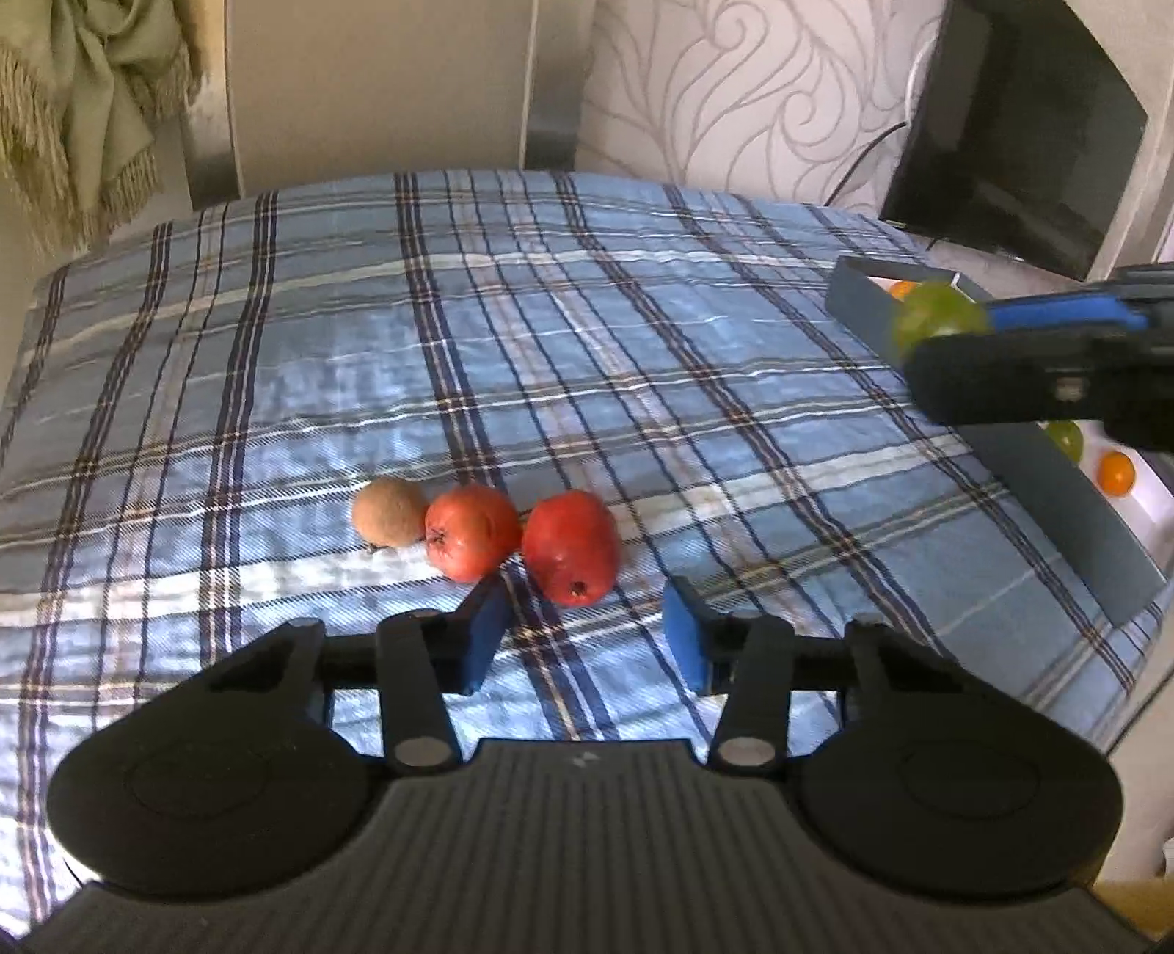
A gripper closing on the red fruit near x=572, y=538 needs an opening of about 3 centimetres.
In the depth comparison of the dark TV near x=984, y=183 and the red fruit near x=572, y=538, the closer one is the red fruit.
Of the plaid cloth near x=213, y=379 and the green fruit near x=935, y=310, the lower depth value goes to the green fruit.
